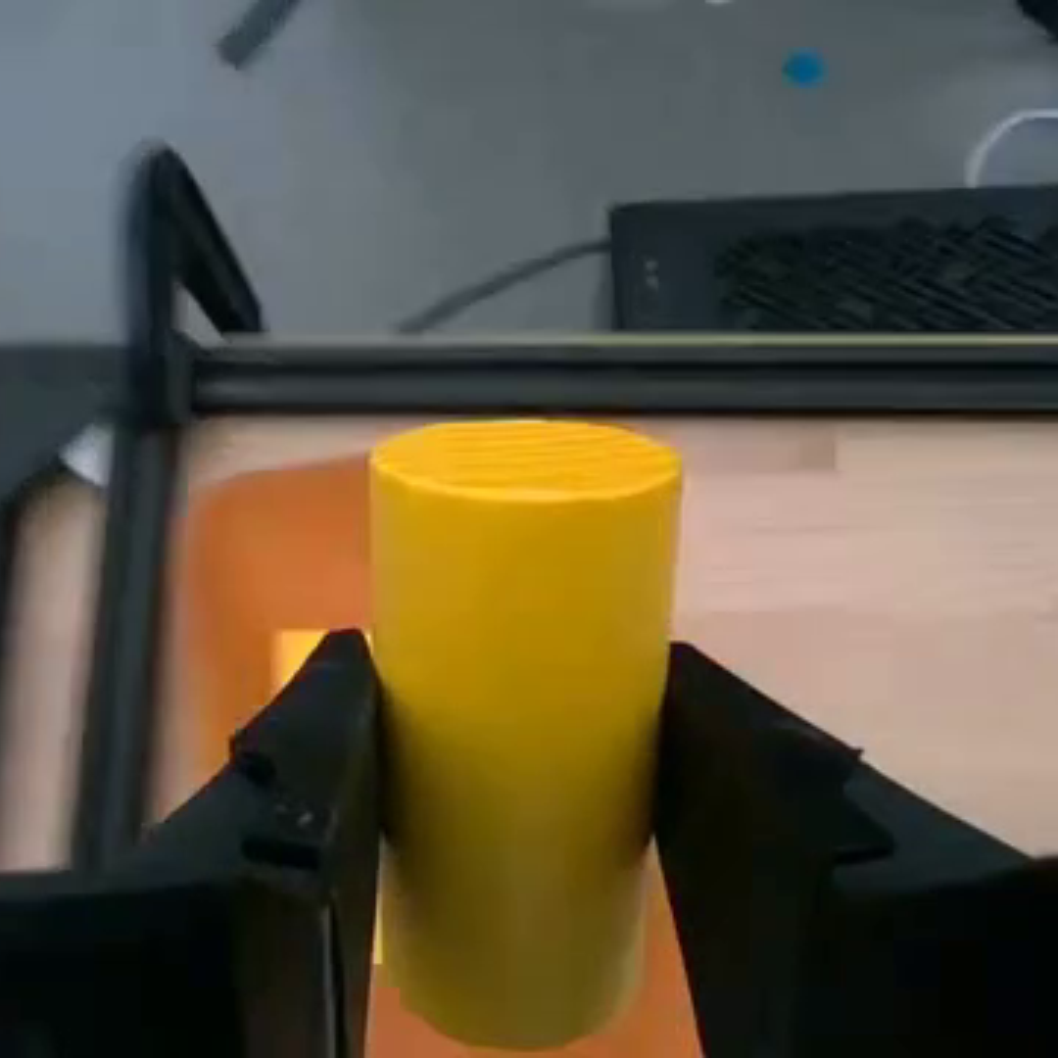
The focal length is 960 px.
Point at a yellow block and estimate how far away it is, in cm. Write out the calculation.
Position in the image: (524, 733)
Opposite edges: (390, 732), (658, 736)
Apparent span = √((658 - 390)² + (736 - 732)²) = 268 px
True span ≈ 2.5 cm
Depth = focal length · true span / apparent span = 960 · 2.5 / 268 = 9.0 cm
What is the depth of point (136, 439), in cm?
31.6
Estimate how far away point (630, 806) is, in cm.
8.9
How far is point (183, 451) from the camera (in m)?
0.33
